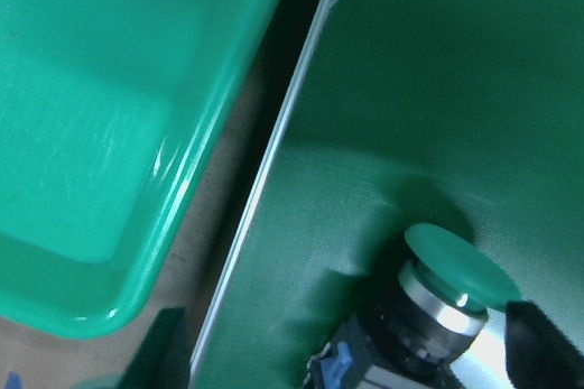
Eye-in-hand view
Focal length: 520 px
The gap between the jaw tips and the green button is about 1.5 inches.
